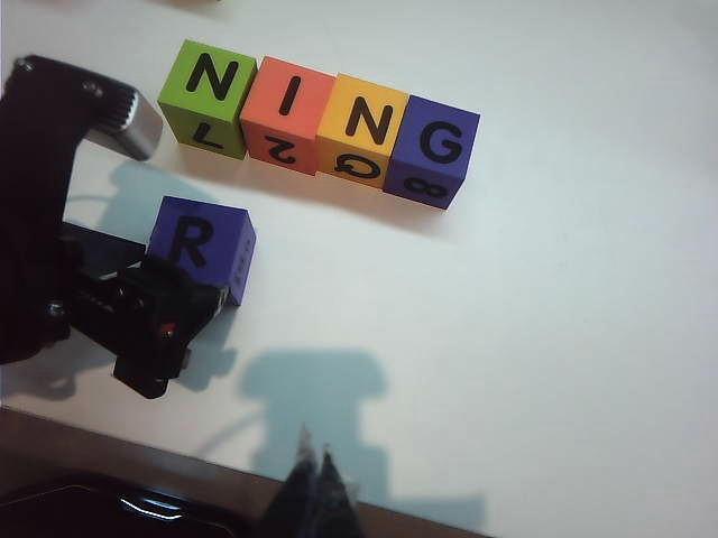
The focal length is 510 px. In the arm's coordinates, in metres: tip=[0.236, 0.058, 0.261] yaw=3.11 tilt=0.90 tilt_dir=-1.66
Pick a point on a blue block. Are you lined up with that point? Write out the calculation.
Blue block: at (438, 133)
Where the gripper would land if lowered vertically: (321, 457)
Gap right in the image: about 0.067 m
Gap up in the image: about 0.206 m
Image right, in the arm's axes = (cos(yaw), sin(yaw)) = (cos(3.11), sin(3.11)) = (-1.000, 0.032)
Image up, in the arm's axes = (-sin(yaw), cos(yaw)) = (-0.032, -1.000)
Move = gap right * image right + gap up * image up = 0.067 * (-1.000, 0.032) + 0.206 * (-0.032, -1.000) = (-0.074, -0.204) m
New position = tip + move = (0.236, 0.058) + (-0.074, -0.204) = (0.162, -0.146) m
Length of the move = sqrt((-0.074)^2 + (-0.204)^2) = 0.217 m
Lined up (within 0.02 m)? 0.217 >= 0.02, so no
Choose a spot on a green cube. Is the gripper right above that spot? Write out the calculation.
Green cube: at (208, 83)
Where the gripper would land if lowered vertically: (321, 457)
Gap right in the image: about -0.086 m
Gap up in the image: about 0.229 m
Image right, in the arm's axes = (cos(yaw), sin(yaw)) = (cos(3.11), sin(3.11)) = (-1.000, 0.032)
Image up, in the arm's axes = (-sin(yaw), cos(yaw)) = (-0.032, -1.000)
Move = gap right * image right + gap up * image up = -0.086 * (-1.000, 0.032) + 0.229 * (-0.032, -1.000) = (0.079, -0.232) m
New position = tip + move = (0.236, 0.058) + (0.079, -0.232) = (0.315, -0.174) m
Length of the move = sqrt(0.079^2 + (-0.232)^2) = 0.245 m
Lined up (within 0.02 m)? 0.245 >= 0.02, so no
